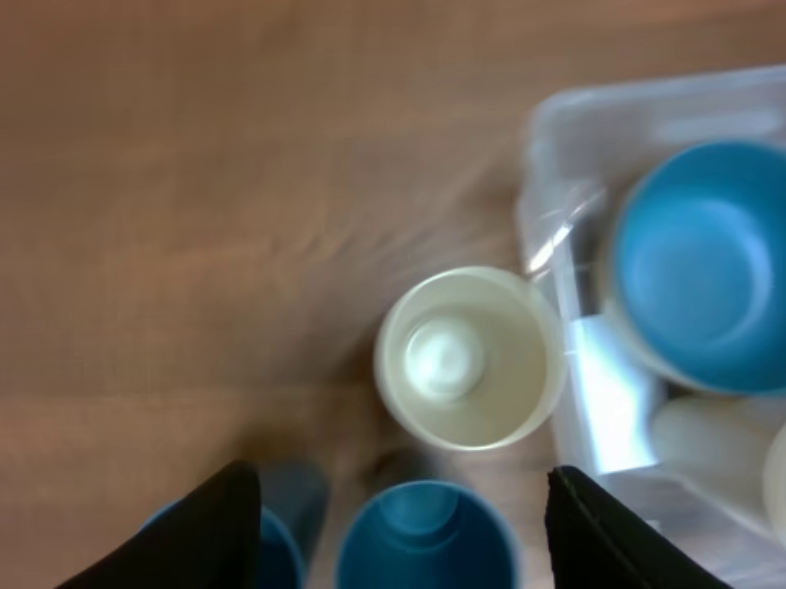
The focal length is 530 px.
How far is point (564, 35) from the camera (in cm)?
46.5
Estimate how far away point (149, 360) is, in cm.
42.9
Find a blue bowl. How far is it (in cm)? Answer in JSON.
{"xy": [739, 288], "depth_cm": 40.5}
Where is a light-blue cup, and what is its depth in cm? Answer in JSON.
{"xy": [429, 540], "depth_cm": 37.7}
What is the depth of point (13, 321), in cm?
43.2
